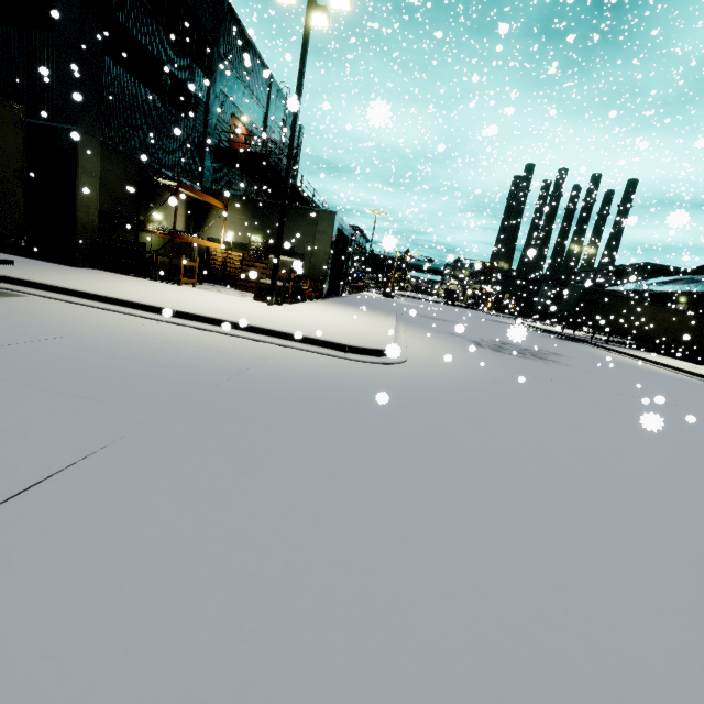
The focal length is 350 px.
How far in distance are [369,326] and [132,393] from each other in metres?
8.85

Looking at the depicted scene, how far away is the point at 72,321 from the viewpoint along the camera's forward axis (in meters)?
6.75

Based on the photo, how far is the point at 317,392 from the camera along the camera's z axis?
5.30 meters

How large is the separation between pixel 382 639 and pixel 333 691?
349 millimetres

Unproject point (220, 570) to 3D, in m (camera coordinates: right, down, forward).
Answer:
(-0.75, 1.25, 2.01)

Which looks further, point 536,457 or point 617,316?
point 617,316

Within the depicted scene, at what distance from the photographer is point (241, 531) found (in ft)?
7.64

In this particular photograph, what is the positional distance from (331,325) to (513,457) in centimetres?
733

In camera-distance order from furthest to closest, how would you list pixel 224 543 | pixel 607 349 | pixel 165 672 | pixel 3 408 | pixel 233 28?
pixel 607 349, pixel 233 28, pixel 3 408, pixel 224 543, pixel 165 672

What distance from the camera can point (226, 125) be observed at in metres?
21.8

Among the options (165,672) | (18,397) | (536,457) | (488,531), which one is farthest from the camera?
(536,457)

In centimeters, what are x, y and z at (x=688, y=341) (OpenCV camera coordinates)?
(2602, -81, 2725)

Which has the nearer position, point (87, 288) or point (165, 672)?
point (165, 672)

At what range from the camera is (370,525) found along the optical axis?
261cm

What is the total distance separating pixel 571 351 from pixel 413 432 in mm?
19261

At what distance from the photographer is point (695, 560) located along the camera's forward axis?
2.92 meters

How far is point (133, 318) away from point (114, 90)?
39.4 feet

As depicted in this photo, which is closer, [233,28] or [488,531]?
[488,531]

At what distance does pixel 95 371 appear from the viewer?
15.0ft

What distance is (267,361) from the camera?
6523 millimetres

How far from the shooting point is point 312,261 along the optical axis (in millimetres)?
20234

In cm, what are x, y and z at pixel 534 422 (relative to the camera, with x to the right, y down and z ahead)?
(298, 116, 577)

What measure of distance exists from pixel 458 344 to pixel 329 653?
12.9 m
